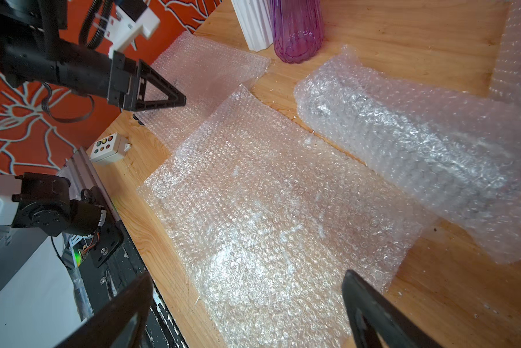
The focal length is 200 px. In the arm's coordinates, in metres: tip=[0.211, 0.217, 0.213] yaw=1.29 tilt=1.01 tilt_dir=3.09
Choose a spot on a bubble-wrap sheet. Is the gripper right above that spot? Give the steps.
Bubble-wrap sheet: pixel (446, 143)
Spot straight below the gripper: (300, 286)
Error right in the picture ≈ 0.158 m
Error up in the picture ≈ 0.107 m
Picture right, in the arm's axes = (cos(yaw), sin(yaw)) = (cos(1.29), sin(1.29)) = (0.277, 0.961)
Picture up, in the arm's axes = (-sin(yaw), cos(yaw)) = (-0.961, 0.277)
Move = error right × picture right + error up × picture up = 0.158 × (0.277, 0.961) + 0.107 × (-0.961, 0.277) = (-0.059, 0.181) m
Goal = tip + move = (0.211, 0.217) + (-0.059, 0.181) = (0.152, 0.398) m
Distance to move = √((-0.059)² + 0.181²) = 0.190 m
Lined up (within 0.02 m)? 0.190 ≥ 0.02, so no
